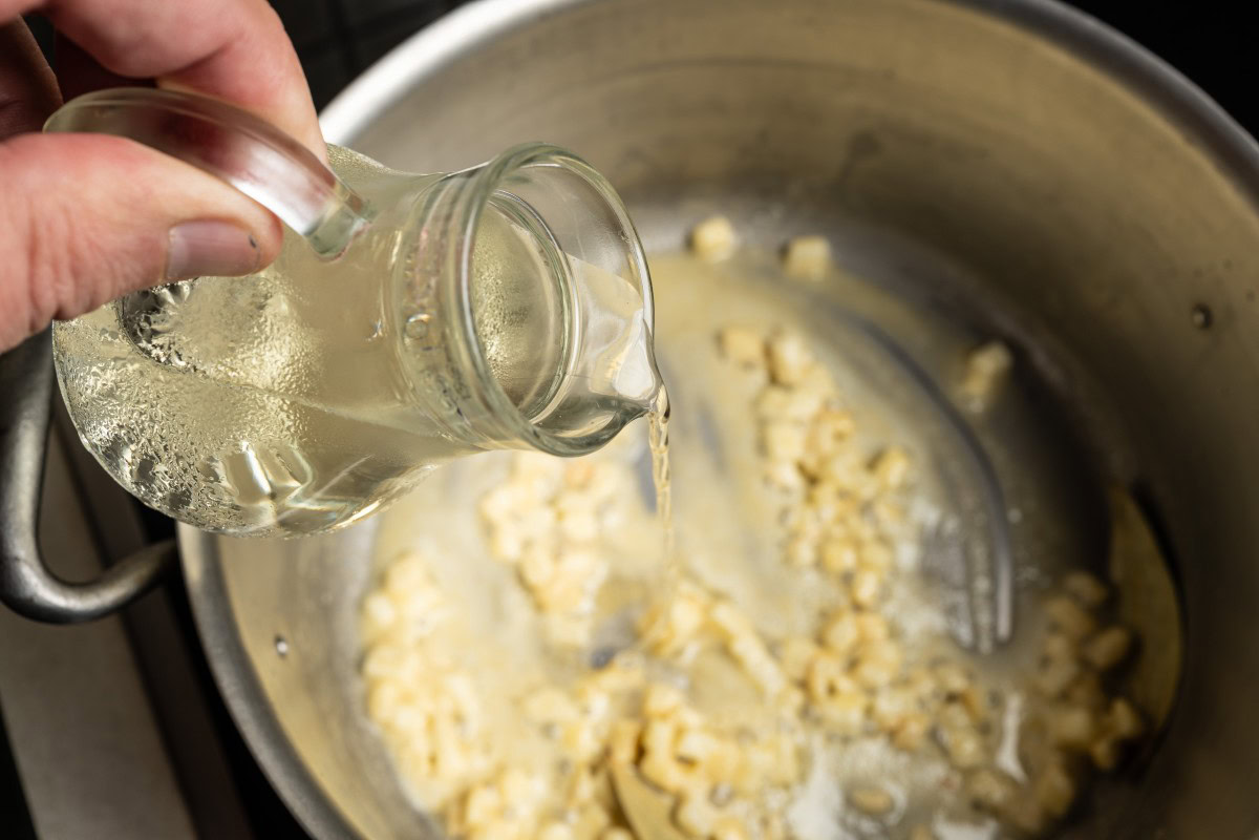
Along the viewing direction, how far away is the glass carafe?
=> approximately 9.0 inches
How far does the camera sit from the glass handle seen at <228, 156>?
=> approximately 8.6 inches
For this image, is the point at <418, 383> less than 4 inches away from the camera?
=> no
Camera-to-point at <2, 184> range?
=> approximately 8.2 inches
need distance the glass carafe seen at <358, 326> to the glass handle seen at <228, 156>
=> approximately 1.2 inches
